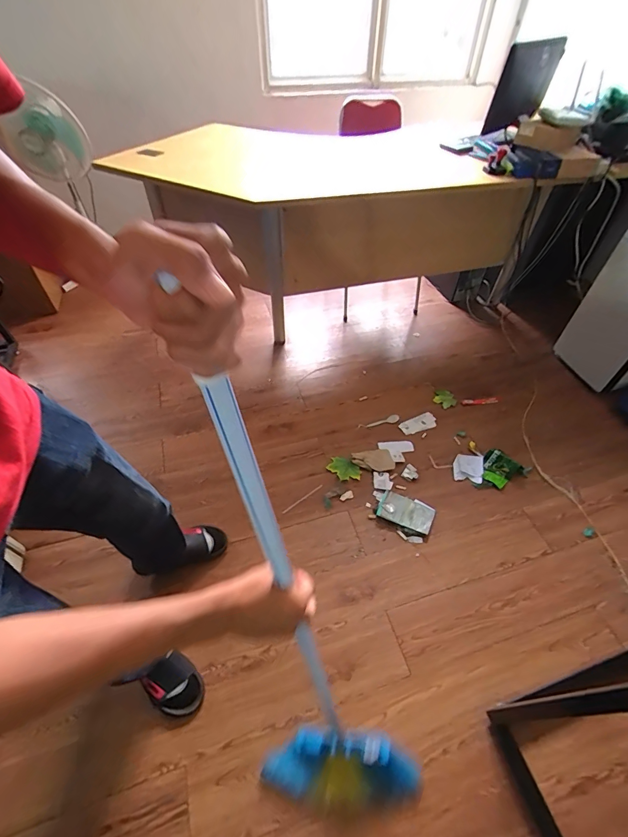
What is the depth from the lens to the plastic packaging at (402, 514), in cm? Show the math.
Edges: (378, 501), (432, 524)
Physical span across the line of sight ~ 20.3 cm
Span in the image = sqrt((432 - 378)**2 + (524 - 501)**2) = 59 px
Focal length ~ 380 px
Depth = focal length * physical span / span in the image = 380 * 20.3 / 59 = 130.7 cm
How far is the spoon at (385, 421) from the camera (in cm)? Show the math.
Edges: (359, 427), (397, 415)
Physical span across the line of sight ~ 17.1 cm
Span in the image = sqrt((397 - 359)**2 + (427 - 415)**2) = 40 px
Depth = focal length * physical span / span in the image = 380 * 17.1 / 40 = 162.5 cm
